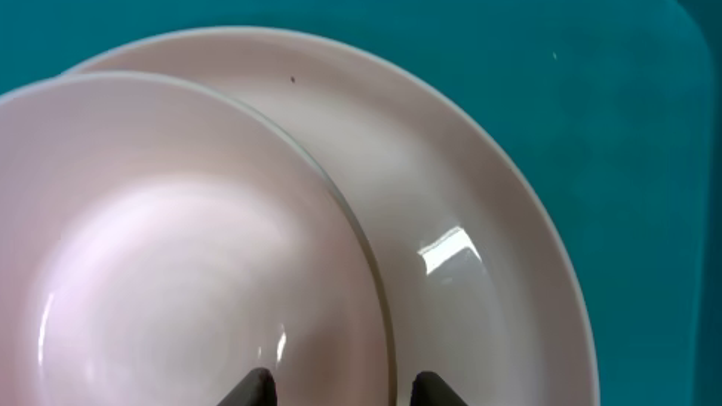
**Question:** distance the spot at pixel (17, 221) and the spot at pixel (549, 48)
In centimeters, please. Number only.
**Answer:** 15.9

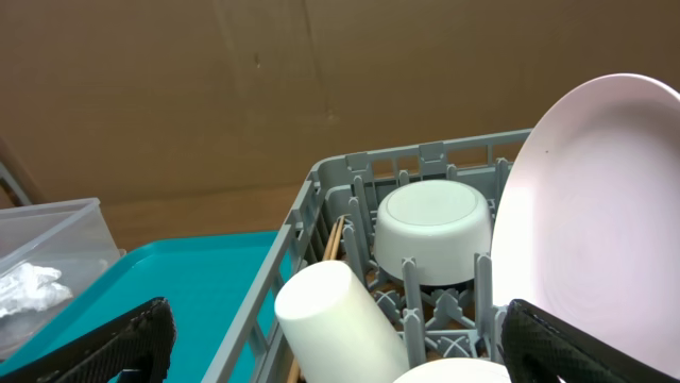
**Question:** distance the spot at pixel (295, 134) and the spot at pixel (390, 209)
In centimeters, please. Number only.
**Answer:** 36.3

